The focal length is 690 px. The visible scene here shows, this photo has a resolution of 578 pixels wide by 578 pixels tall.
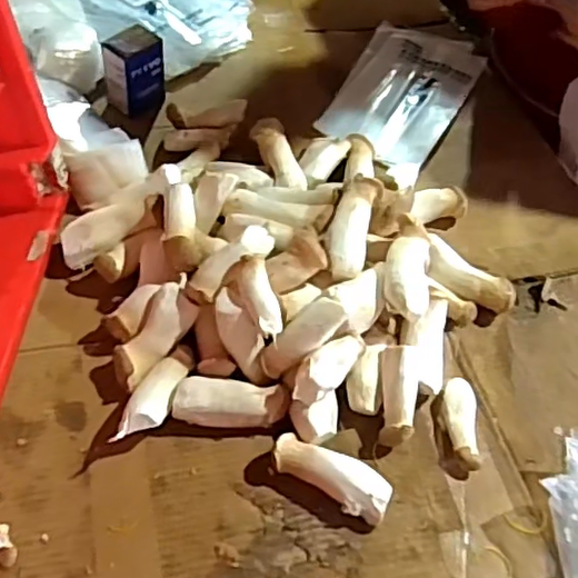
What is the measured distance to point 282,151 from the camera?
77.9 cm

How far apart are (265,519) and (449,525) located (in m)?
0.152

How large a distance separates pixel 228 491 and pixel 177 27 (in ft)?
2.074

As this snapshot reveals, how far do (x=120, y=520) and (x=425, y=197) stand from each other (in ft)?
1.469

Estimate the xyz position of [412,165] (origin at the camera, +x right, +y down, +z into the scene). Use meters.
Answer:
(0.154, -0.155, 0.850)

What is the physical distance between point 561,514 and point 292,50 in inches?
26.86

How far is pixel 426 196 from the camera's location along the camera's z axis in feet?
2.509

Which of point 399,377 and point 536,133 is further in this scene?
point 536,133

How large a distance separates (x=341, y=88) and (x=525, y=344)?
42.8 cm

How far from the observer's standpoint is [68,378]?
64.2cm

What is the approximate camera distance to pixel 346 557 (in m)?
0.574

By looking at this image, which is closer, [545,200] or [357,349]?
[357,349]

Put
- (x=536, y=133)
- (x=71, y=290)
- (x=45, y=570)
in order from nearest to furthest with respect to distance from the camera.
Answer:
(x=45, y=570), (x=71, y=290), (x=536, y=133)

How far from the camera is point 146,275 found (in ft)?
2.248

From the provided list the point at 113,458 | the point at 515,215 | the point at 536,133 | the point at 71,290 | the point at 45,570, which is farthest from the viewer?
the point at 536,133

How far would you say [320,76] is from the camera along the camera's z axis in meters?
0.948

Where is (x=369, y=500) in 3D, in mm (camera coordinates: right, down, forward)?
(64, 167, 579)

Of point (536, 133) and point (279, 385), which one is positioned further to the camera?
point (536, 133)

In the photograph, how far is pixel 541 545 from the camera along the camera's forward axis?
0.598 meters

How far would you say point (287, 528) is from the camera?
0.589m

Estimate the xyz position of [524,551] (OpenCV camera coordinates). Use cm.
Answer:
(18.9, 20.9, 59.5)

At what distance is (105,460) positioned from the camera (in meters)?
0.597

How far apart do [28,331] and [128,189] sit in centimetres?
18.4
